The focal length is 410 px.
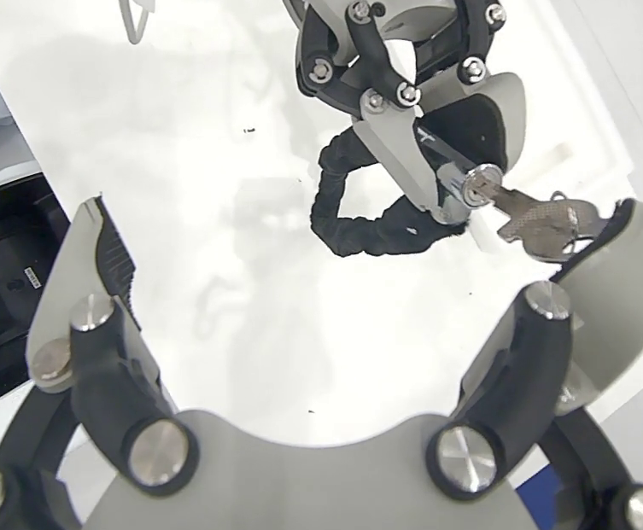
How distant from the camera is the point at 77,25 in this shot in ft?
1.278

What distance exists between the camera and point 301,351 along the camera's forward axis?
1.579 feet

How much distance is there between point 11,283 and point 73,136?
1.552ft

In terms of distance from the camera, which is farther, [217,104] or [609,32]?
[609,32]

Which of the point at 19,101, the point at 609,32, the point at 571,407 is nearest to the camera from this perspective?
the point at 571,407

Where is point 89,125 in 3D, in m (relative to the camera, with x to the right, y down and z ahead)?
(-0.250, -0.145, 0.411)

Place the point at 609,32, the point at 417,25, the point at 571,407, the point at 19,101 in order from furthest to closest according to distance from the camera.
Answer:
the point at 609,32
the point at 19,101
the point at 417,25
the point at 571,407

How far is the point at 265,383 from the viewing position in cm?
48.1

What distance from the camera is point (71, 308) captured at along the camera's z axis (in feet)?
0.306

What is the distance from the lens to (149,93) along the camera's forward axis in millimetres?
413

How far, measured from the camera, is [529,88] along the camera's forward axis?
0.437 metres

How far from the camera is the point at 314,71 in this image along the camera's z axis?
5.56 inches

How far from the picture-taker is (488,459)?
62mm

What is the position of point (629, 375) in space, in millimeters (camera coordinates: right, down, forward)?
(396, 146, 544)

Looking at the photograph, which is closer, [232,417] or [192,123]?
[192,123]

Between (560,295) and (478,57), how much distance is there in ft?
0.344

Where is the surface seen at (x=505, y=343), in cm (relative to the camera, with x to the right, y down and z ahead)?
(3.5, 1.5, 8.2)

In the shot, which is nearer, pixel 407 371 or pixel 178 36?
pixel 178 36

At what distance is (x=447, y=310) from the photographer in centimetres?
49.8

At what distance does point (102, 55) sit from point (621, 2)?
1.474 metres

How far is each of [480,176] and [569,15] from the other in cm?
134.2

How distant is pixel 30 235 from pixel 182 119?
511 millimetres

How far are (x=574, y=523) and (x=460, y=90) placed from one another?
133 millimetres
